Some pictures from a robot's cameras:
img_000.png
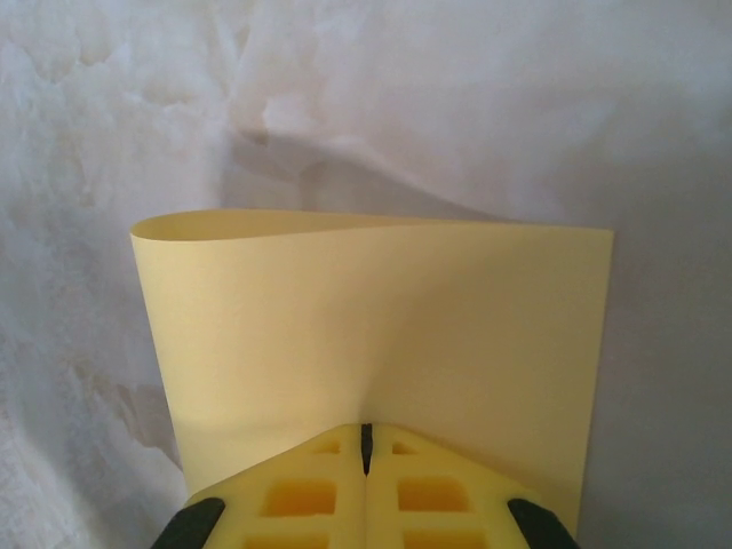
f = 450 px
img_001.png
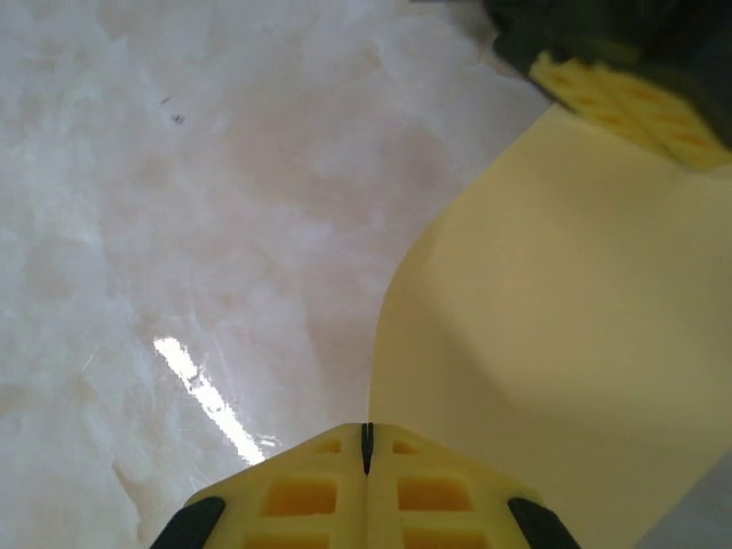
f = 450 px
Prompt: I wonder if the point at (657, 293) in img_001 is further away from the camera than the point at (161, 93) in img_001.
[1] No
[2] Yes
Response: [1]

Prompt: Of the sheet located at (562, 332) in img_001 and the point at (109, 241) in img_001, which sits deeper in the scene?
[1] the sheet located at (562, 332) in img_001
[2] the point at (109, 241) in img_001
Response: [2]

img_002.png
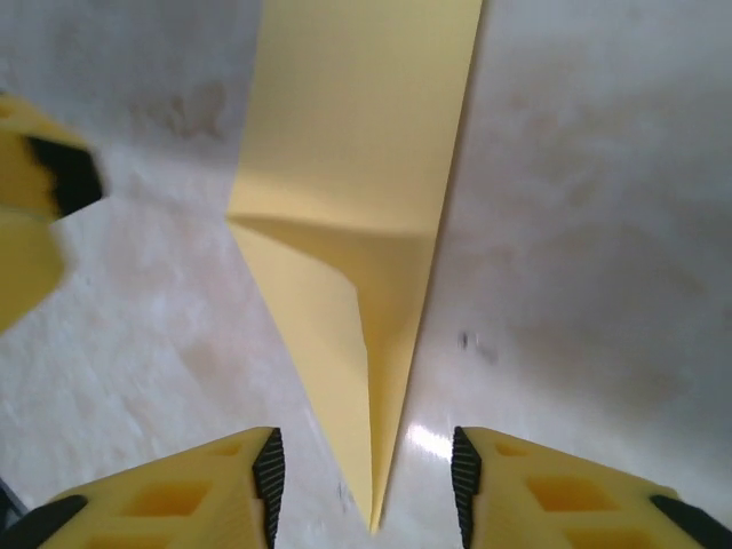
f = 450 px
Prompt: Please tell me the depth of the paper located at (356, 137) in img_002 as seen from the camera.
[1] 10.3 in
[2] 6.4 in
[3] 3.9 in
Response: [2]

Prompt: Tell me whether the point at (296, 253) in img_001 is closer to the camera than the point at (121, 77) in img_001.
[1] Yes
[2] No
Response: [1]

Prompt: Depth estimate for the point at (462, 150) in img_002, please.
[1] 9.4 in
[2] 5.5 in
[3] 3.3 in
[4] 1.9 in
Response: [2]

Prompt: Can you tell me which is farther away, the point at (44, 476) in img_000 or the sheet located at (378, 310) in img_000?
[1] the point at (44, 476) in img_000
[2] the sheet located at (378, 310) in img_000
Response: [1]

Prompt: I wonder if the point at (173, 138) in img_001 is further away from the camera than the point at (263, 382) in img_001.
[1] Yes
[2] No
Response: [1]

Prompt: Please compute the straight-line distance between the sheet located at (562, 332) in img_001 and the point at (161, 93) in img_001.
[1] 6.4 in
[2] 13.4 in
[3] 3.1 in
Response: [1]

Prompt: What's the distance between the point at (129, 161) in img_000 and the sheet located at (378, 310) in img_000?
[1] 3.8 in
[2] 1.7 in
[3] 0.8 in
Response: [1]

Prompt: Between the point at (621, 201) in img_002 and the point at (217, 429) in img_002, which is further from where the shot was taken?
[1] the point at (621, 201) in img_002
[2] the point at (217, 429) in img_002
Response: [2]

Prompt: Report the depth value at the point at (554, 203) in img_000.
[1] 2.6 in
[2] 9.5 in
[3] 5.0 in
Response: [1]

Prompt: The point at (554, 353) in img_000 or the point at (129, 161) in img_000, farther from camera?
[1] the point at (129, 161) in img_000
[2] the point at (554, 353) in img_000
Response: [1]

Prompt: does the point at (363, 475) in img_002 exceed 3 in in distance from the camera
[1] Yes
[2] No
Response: [1]

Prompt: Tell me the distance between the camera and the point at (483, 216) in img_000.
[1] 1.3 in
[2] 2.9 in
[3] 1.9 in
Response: [2]

